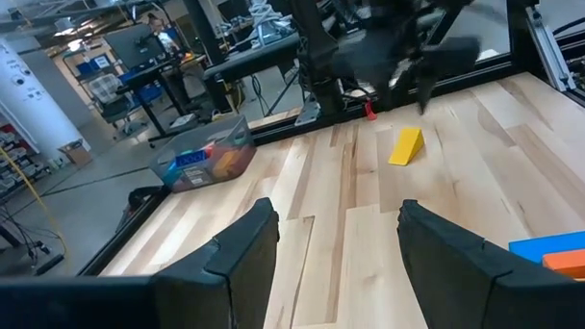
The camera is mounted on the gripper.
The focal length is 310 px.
To point right at the orange bar seen at (575, 263), I need to shift 17.9 centimeters right and 9.0 centimeters down.
With respect to the gripper tips, the lateral displacement of the yellow block seen at (409, 145) is 13.3 centimeters right.
The approach-axis offset between the TCP and the yellow block seen at (409, 145) is 33.9 centimeters.
The axial distance from the jaws to the orange bar seen at (575, 263) is 8.6 centimeters.
